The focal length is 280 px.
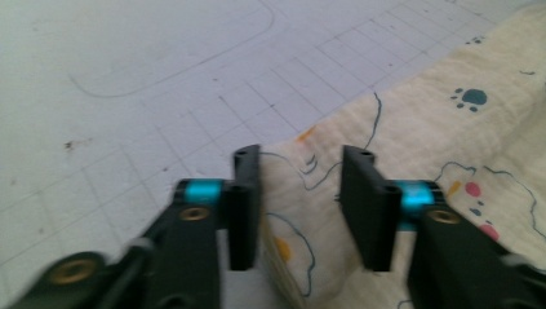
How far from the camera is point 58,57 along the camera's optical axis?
0.581 feet

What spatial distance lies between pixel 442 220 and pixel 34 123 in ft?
0.622

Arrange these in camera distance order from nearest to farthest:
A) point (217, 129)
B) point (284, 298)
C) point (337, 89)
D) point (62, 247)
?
point (284, 298)
point (62, 247)
point (217, 129)
point (337, 89)

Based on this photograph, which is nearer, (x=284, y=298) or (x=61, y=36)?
(x=284, y=298)

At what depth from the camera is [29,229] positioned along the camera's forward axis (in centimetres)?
11.9

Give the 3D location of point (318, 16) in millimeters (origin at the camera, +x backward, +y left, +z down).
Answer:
(-215, -35, -106)

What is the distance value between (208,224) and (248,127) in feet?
0.308

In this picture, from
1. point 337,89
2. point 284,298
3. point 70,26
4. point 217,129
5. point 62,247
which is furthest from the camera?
point 70,26

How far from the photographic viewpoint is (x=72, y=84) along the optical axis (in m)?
0.165

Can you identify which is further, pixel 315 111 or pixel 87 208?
pixel 315 111

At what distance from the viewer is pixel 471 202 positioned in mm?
122

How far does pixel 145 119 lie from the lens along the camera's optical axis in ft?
0.503

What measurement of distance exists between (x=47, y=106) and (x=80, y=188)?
61 mm

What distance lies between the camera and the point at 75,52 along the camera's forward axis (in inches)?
7.10

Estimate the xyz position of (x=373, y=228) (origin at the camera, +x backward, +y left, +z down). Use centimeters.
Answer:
(-7.5, -2.7, 2.0)

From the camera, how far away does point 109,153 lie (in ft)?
0.461

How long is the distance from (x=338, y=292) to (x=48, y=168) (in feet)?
0.467

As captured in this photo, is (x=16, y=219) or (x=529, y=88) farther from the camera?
(x=529, y=88)

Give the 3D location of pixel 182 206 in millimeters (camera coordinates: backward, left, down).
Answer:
(-73, 23, 13)

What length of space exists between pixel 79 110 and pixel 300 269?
146 mm

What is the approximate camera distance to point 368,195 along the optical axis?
8.0 cm

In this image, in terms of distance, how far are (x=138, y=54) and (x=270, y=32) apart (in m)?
0.090

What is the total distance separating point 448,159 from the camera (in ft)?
0.415
